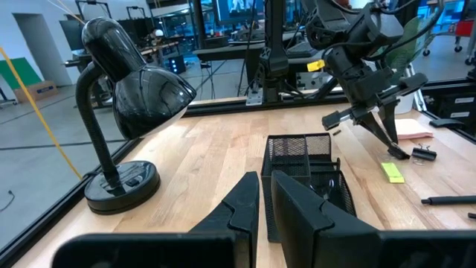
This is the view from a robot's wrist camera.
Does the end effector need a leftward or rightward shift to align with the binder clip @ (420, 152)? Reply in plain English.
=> Hmm, right.
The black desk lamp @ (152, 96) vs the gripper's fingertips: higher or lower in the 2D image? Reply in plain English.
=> The black desk lamp @ (152, 96) is higher in the 2D image.
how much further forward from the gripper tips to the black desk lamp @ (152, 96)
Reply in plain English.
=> Approximately 24.1 cm.
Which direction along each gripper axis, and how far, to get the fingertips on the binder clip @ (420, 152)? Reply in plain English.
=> Move 30.6 cm right, 11.4 cm down and 28.9 cm forward.
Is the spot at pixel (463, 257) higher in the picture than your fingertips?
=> No.
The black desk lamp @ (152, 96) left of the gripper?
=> yes
